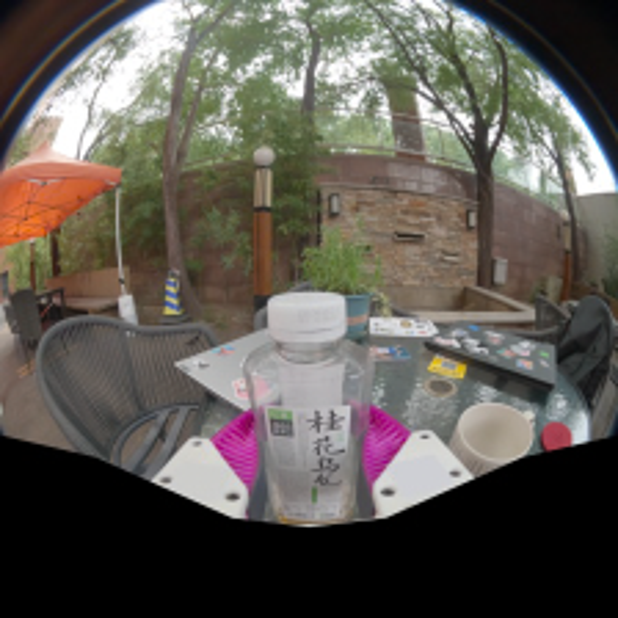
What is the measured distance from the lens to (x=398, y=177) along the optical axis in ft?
10.128

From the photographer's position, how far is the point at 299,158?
2507mm

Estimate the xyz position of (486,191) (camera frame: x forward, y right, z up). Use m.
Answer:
(2.716, 2.844, 1.868)

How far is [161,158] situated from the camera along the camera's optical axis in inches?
92.47

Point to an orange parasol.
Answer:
(51, 194)

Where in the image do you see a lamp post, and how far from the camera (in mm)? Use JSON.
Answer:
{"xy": [266, 222], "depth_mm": 2393}

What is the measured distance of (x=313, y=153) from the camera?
2505 mm

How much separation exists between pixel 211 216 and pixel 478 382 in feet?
8.401

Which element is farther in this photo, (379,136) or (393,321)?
(379,136)

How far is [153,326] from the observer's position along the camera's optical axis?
0.692 m

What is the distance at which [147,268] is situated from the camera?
120.15 inches

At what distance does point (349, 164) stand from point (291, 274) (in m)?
1.890

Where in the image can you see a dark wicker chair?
(97,387)

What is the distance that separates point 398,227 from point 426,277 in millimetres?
846

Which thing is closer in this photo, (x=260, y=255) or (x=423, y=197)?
(x=260, y=255)

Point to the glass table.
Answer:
(409,393)

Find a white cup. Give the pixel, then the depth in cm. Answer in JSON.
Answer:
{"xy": [492, 431], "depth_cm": 17.4}

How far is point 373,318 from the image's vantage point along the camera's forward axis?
0.781 meters

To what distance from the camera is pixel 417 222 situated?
10.224 ft

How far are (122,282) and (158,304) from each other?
3.191 ft

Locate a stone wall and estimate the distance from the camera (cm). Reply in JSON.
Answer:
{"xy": [415, 222], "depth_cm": 312.2}

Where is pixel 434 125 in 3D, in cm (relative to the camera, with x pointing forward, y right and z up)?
(275.4, 212.4, 312.0)

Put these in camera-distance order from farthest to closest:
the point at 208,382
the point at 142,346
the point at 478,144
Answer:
the point at 478,144 → the point at 142,346 → the point at 208,382
